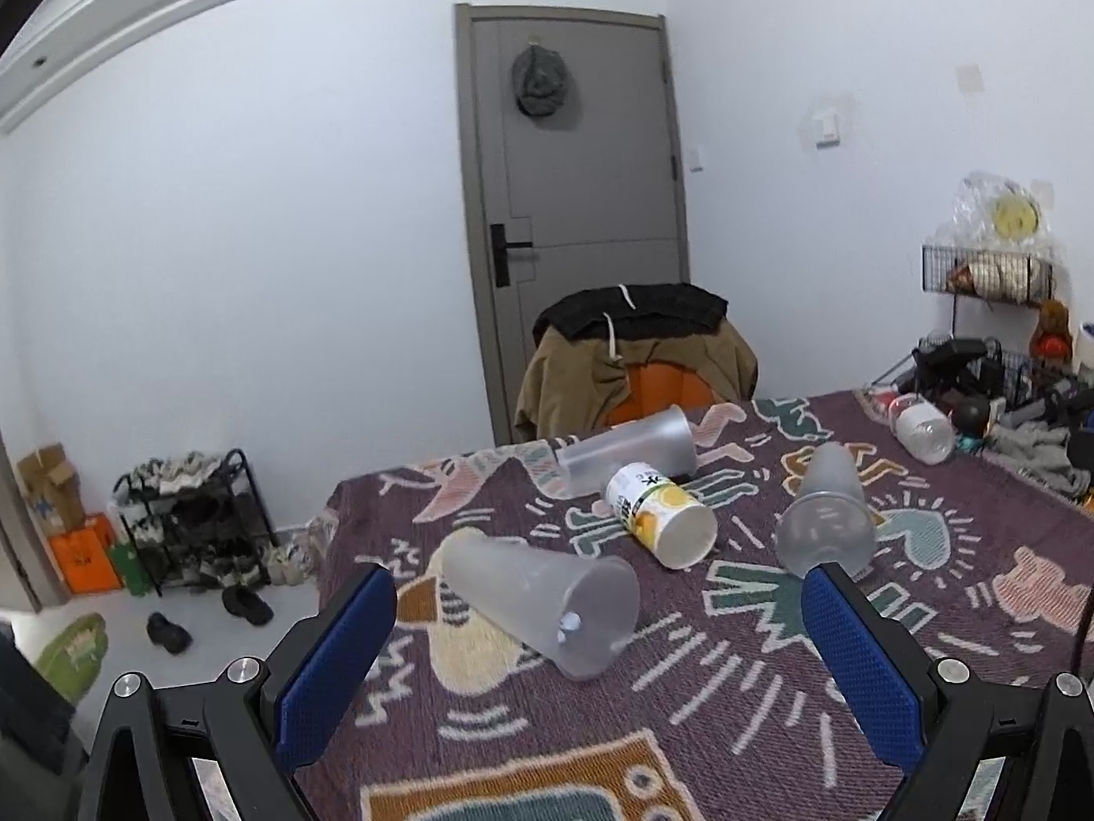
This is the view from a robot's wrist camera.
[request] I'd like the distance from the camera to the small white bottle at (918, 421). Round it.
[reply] About 53 cm.
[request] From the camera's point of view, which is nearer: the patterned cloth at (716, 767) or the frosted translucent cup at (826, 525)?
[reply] The patterned cloth.
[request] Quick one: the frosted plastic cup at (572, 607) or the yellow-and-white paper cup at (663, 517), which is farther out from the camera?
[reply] The yellow-and-white paper cup.
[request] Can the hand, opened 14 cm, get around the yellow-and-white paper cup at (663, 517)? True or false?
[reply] True.
